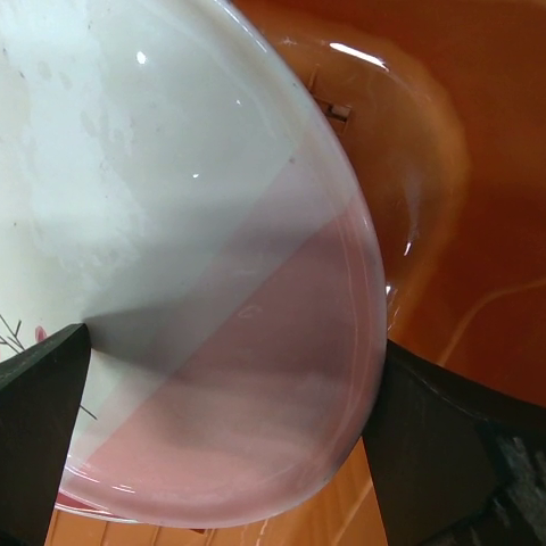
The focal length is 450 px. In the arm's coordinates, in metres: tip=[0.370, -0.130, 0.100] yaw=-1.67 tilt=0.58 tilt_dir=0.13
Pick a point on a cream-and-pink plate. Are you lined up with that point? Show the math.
Cream-and-pink plate: pixel (115, 165)
Where the gripper would land: (215, 334)
Error right in the picture ≈ -0.023 m
Error up in the picture ≈ 0.056 m
Picture right, in the arm's axes = (cos(yaw), sin(yaw)) = (cos(-1.67), sin(-1.67)) = (-0.099, -0.995)
Picture up, in the arm's axes = (-sin(yaw), cos(yaw)) = (0.995, -0.099)
Move = error right × picture right + error up × picture up = -0.023 × (-0.099, -0.995) + 0.056 × (0.995, -0.099) = (0.058, 0.017) m
Target = tip + move = (0.370, -0.130) + (0.058, 0.017) = (0.428, -0.113) m
Distance to move = √(0.058² + 0.017²) = 0.060 m
Lined up (within 0.02 m)? 0.060 ≥ 0.02, so no
